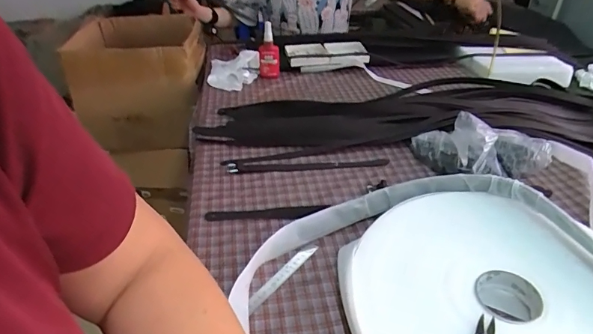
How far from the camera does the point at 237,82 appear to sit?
1189 mm

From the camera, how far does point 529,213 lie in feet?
2.099

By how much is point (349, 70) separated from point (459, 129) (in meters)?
0.504

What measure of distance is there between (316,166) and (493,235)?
359 mm

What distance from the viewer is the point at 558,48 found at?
1606 millimetres

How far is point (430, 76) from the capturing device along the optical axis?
1.287 metres

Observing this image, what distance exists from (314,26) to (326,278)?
116.3cm

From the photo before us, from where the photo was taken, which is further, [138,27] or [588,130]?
[138,27]

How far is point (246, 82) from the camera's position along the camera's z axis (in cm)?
121.8

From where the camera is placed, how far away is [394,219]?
25.74 inches

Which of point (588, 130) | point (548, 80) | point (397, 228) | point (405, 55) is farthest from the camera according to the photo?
point (405, 55)

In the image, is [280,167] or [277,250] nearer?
[277,250]

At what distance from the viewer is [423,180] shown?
2.323ft

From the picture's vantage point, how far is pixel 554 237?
0.589 m

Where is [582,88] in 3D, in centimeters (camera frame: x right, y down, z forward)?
(88.9, -24.4, 130.3)

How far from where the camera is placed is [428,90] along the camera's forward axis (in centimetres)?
114.3

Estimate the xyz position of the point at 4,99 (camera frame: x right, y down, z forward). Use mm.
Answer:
(-131, -30, 187)

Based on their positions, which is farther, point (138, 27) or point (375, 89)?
point (138, 27)

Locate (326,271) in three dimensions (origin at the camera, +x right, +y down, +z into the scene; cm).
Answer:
(4.5, 15.5, 62.1)

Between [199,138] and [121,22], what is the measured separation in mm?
849

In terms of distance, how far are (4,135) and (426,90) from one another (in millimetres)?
1088

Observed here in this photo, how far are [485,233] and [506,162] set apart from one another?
0.848ft

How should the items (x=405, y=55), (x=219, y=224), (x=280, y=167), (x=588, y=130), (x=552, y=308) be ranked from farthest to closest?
(x=405, y=55) → (x=588, y=130) → (x=280, y=167) → (x=219, y=224) → (x=552, y=308)
